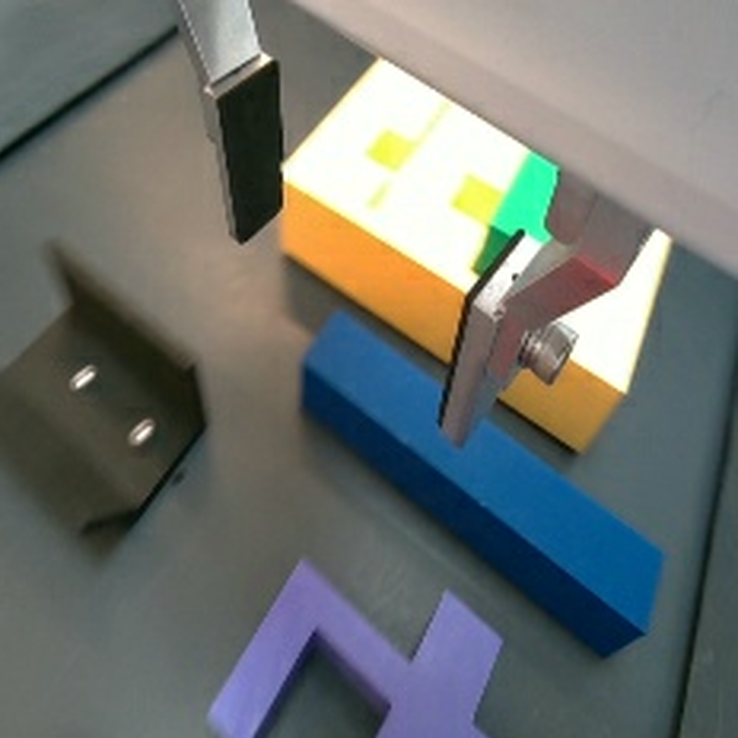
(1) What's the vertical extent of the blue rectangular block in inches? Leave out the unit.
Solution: 1.4
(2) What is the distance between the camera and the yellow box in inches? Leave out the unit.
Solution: 12.7
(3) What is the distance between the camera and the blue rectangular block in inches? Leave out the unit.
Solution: 9.4
